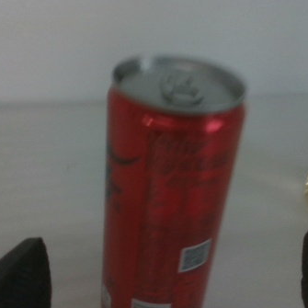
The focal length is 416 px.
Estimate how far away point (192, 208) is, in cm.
17.5
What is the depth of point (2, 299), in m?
0.089
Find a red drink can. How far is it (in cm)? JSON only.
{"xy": [173, 187], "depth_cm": 16.7}
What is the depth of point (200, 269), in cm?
20.3
